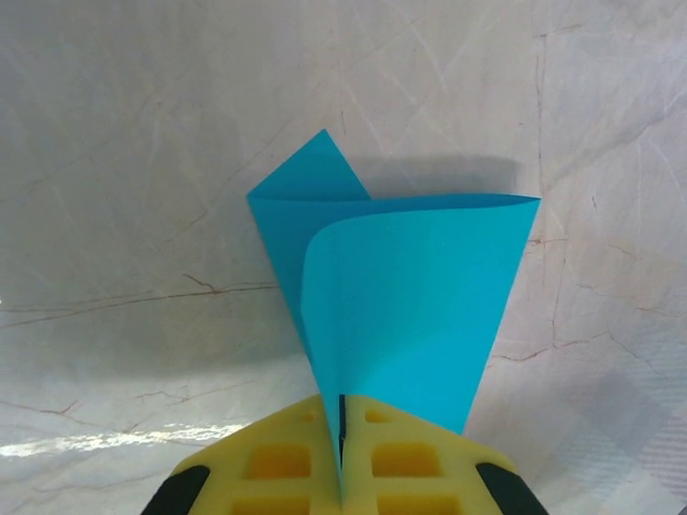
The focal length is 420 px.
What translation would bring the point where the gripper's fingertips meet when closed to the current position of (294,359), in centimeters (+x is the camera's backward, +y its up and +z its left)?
(-1.4, 1.0, 1.2)

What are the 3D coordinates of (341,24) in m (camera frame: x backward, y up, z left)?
(-0.075, 0.042, -0.001)

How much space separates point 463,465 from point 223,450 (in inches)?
1.46

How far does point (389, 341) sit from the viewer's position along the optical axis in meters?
0.12

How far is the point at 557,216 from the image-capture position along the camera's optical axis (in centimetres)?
12.7

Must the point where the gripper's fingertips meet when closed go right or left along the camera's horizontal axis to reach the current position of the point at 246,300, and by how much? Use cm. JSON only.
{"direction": "left", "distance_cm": 2.1}

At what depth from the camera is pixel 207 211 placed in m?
0.08

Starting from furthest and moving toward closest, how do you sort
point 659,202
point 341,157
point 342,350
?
point 659,202 > point 342,350 > point 341,157

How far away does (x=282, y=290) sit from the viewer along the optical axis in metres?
0.10

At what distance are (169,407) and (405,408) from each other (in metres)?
0.07

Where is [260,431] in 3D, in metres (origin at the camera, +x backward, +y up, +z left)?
(-0.073, -0.030, 0.013)

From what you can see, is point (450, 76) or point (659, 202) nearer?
point (450, 76)

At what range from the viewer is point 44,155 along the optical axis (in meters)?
0.07

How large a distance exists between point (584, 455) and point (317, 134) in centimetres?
25.4

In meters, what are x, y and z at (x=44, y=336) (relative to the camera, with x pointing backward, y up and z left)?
(-0.077, -0.014, 0.054)

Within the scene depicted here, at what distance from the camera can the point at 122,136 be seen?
0.07 m

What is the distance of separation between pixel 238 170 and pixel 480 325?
9.1 centimetres

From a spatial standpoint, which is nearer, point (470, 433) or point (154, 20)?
point (154, 20)

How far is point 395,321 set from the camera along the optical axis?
0.11m

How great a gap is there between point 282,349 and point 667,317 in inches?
7.71

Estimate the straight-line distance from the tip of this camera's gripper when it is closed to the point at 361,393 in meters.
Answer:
0.03

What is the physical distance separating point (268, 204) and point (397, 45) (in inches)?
1.56

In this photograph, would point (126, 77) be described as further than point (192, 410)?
No

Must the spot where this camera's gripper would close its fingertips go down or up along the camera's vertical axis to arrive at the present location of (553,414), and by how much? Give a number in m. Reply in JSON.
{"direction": "down", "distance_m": 0.037}

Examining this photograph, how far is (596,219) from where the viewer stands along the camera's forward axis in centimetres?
13.7

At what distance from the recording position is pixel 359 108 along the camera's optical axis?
3.28 inches

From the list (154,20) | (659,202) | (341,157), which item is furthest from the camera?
(659,202)
